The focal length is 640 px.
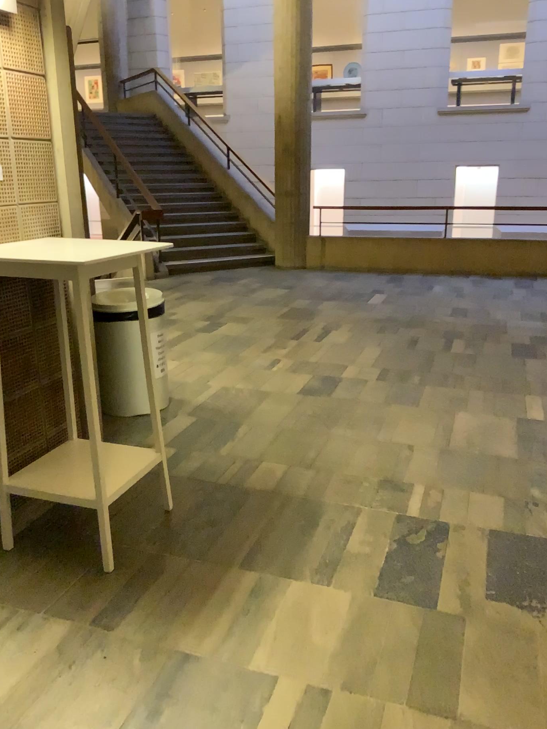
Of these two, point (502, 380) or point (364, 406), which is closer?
point (364, 406)

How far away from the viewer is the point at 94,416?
2320mm

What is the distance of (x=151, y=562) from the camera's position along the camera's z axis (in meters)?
2.47

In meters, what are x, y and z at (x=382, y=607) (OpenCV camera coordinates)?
(0.37, 0.83, 2.19)

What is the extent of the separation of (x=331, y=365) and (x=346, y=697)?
3.25 metres

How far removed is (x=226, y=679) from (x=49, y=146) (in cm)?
216

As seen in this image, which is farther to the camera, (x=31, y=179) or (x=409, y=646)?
(x=31, y=179)

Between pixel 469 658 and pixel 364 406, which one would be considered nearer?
pixel 469 658

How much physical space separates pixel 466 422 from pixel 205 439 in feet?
5.01

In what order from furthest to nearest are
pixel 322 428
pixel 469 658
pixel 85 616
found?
1. pixel 322 428
2. pixel 85 616
3. pixel 469 658

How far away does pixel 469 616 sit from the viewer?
7.04 ft

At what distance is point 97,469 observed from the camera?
2383 millimetres

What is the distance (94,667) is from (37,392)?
1.17m

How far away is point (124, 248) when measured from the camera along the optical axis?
8.07 ft

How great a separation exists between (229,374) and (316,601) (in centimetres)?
263

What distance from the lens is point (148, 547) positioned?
2.57 m

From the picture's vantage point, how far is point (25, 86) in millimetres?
2508

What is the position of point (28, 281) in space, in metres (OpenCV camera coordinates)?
(-0.99, -0.34, 2.57)

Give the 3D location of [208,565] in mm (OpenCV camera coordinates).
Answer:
(-247, 767, 2446)

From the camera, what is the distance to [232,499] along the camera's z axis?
9.63 ft

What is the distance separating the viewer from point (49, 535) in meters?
2.62

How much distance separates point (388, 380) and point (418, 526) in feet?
6.43

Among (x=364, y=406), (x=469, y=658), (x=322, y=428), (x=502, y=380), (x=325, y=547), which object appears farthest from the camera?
(x=502, y=380)
